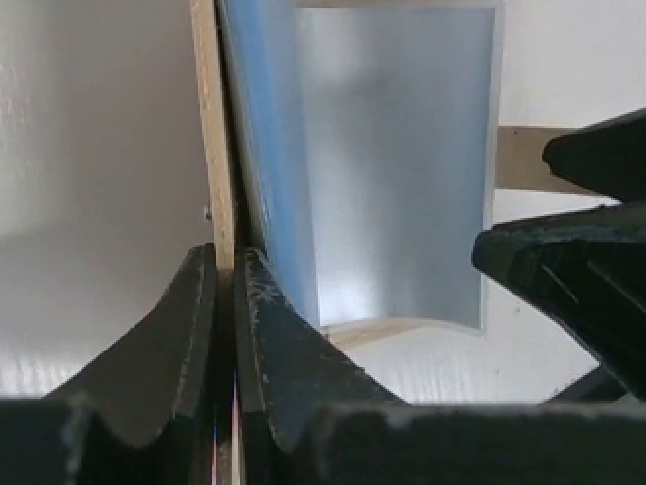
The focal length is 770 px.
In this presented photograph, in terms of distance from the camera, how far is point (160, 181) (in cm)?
19.1

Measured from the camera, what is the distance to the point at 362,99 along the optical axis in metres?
0.214

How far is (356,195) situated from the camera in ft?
0.719

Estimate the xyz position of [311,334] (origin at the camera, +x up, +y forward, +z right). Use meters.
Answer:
(-0.012, 0.102, -0.002)

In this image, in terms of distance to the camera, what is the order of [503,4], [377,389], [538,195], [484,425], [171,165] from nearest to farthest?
[484,425]
[377,389]
[171,165]
[503,4]
[538,195]

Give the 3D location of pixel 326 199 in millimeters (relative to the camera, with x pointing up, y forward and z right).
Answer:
(12, 215, 0)

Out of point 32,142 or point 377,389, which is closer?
point 377,389

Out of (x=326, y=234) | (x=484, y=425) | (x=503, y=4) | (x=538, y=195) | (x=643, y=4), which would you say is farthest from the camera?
(x=643, y=4)

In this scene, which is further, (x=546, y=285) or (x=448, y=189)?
(x=448, y=189)

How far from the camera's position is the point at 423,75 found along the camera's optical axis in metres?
0.225

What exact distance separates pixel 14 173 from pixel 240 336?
0.092m

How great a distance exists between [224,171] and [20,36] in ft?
0.215

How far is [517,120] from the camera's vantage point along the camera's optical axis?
0.285m

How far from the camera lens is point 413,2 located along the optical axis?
0.243 m

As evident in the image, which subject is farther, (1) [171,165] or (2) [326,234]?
(2) [326,234]

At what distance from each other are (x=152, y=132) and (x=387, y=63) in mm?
72

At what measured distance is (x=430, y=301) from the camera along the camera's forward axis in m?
0.236

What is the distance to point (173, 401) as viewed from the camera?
79mm

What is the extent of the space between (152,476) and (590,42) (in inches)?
11.81

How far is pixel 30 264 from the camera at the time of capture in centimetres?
17.2

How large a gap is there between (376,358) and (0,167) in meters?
0.130

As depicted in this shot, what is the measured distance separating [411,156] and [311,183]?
0.033 m

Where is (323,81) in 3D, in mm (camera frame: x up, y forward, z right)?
(44, 208, -1)
